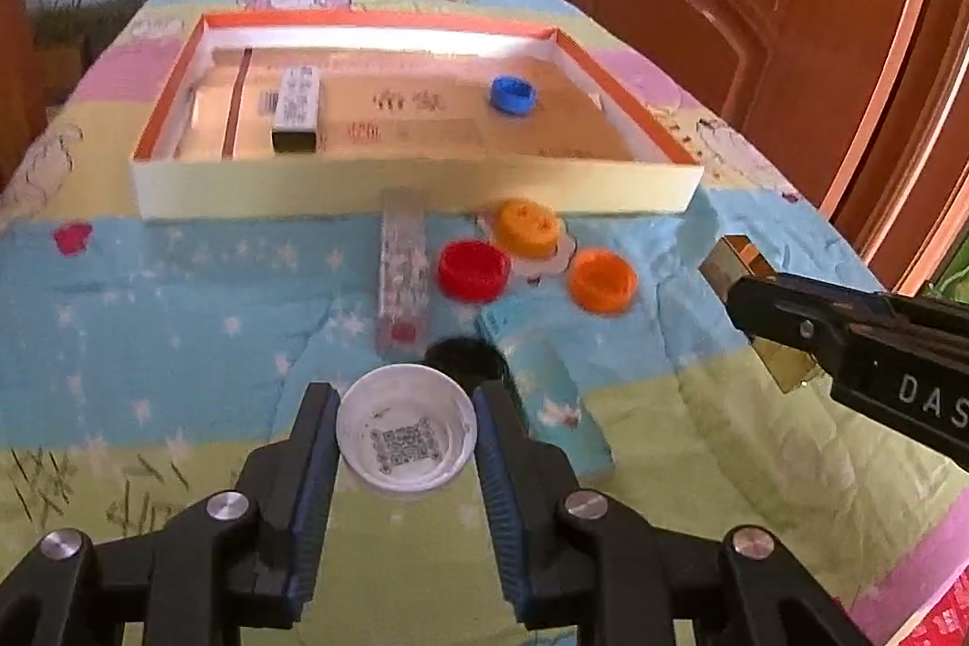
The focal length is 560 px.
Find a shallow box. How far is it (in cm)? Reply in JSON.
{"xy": [418, 179], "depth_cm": 25.6}
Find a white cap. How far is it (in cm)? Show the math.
Pixel: (404, 427)
Edge pixels: (393, 364), (421, 494)
Span in pixels = √((421 − 393)² + (494 − 364)²) = 133 px
Real span ≈ 2.9 cm
Distance from the camera = focal length × real span / span in pixels = 560 × 2.9 / 133 = 12.2 cm
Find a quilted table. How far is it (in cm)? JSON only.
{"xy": [196, 308], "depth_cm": 20.8}
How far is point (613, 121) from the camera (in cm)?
36.8
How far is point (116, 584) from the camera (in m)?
0.063
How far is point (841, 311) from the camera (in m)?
0.120
